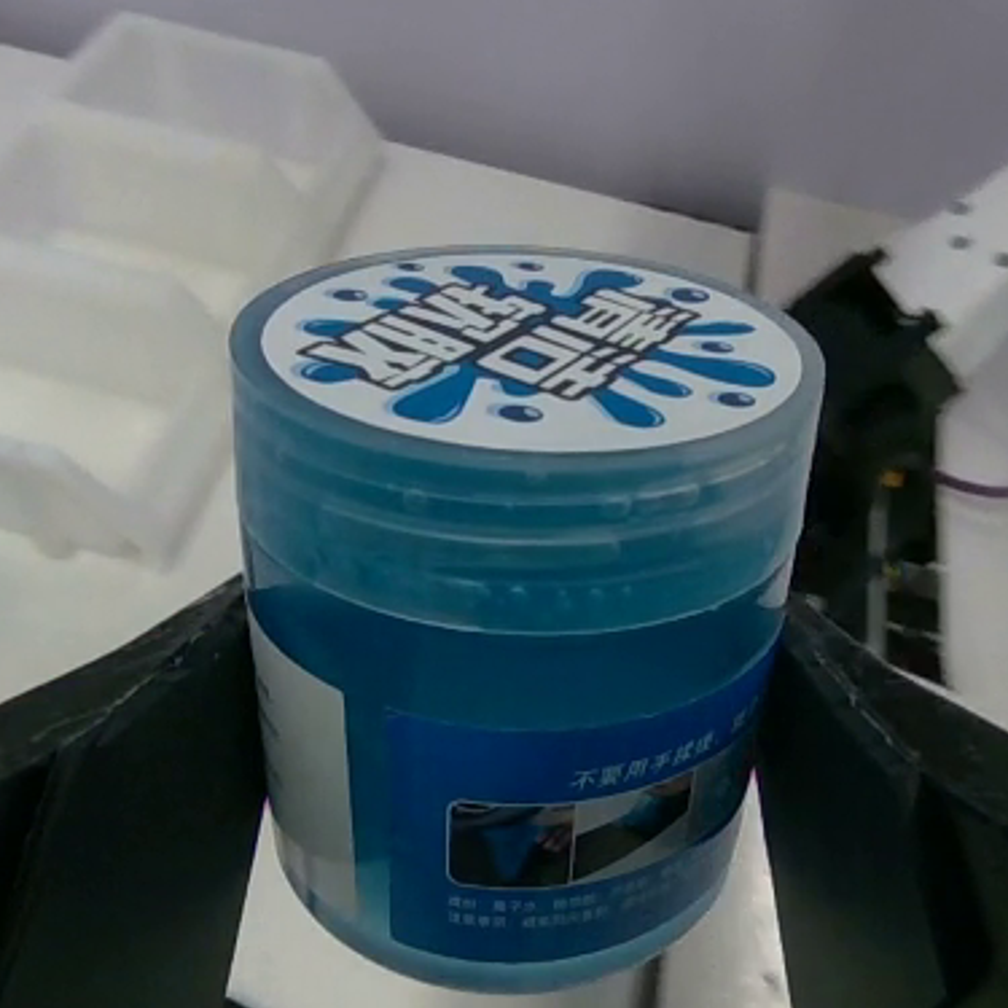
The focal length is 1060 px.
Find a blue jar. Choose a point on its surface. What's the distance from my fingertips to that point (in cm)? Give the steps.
Where the fingertips would meet: at (516, 609), depth ≈ 14.9 cm
Blue jar: at (525, 460), depth ≈ 9.1 cm
Forward = object depth − fingertip depth = 9.1 − 14.9 = -5.8 cm
Right of the fingertips ≈ 0.3 cm
Down from the fingertips ≈ -1.9 cm
Distance = √(forward² + right² + down²) = √((-5.8)² + 0.3² + (-1.9)²) = 6.1 cm
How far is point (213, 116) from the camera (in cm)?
71.8
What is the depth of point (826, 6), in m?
0.680
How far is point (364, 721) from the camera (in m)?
0.106
